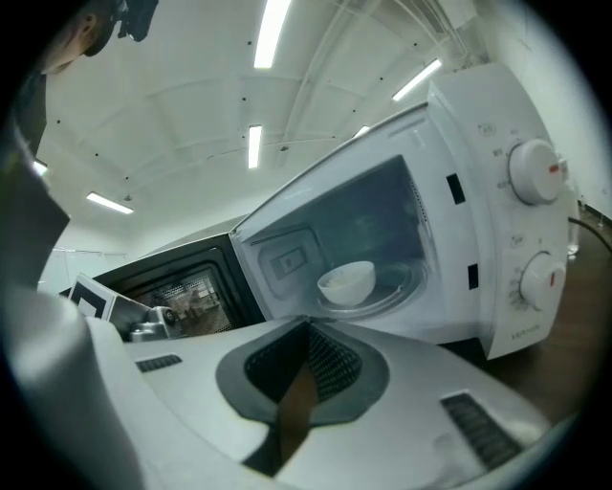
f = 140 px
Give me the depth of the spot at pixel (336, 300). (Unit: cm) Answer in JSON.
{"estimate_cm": 21}

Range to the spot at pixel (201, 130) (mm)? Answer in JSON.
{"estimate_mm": 2014}

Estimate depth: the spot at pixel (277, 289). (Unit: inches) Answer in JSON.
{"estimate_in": 12}

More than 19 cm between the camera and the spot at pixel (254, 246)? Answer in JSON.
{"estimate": true}

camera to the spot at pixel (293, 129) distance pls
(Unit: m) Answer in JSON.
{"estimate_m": 2.88}

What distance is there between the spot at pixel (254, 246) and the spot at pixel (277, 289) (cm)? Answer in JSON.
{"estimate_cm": 11}

